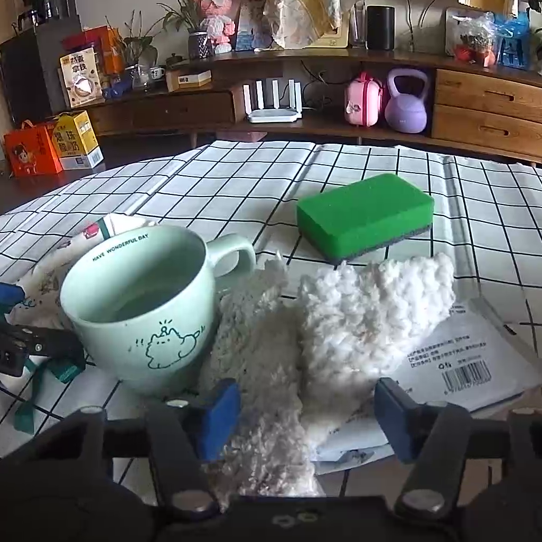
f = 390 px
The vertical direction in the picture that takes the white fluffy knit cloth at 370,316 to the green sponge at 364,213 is up.
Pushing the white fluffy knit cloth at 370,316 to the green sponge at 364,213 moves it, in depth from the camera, farther
